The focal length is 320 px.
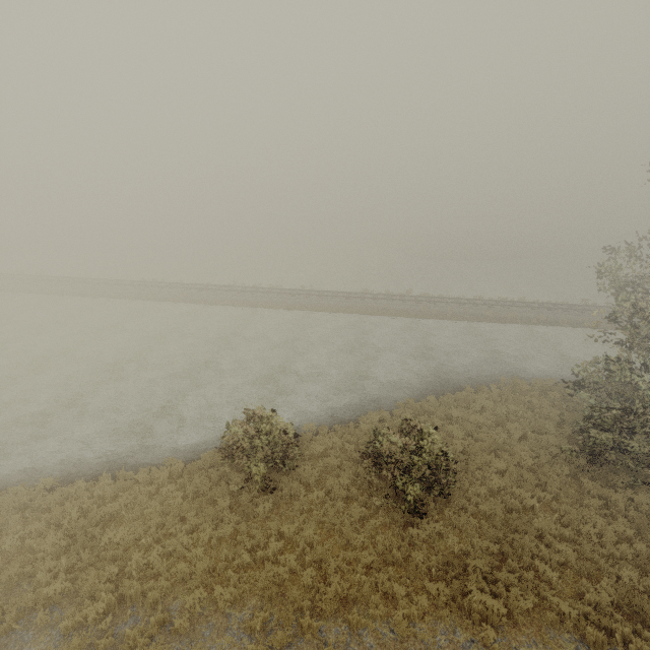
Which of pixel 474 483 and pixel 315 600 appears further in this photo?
pixel 474 483

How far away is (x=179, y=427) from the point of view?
1571cm

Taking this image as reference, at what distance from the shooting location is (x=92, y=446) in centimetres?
1432

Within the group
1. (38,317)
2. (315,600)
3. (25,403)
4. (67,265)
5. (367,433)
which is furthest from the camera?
(67,265)

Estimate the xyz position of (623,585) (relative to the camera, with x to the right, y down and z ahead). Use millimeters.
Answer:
(8649, 7558, 9430)

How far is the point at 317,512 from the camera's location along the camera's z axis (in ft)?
36.9

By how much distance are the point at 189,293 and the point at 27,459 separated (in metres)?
22.2

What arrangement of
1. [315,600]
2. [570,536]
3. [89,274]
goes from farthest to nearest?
[89,274]
[570,536]
[315,600]

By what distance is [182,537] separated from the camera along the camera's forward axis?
10.1 meters

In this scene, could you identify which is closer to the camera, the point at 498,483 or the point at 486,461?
the point at 498,483

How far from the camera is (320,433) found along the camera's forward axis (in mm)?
14836

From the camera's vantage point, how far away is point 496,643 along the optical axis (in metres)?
7.77

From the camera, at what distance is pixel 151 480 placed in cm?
1250

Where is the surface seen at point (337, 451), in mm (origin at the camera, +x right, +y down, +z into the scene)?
(556, 5538, 14234)

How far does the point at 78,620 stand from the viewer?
8102mm

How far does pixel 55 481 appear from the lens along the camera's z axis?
12.4m

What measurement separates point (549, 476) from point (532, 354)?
43.7 feet

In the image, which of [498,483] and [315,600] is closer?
[315,600]

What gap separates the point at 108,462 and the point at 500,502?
612 inches

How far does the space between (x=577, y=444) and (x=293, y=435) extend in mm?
13192
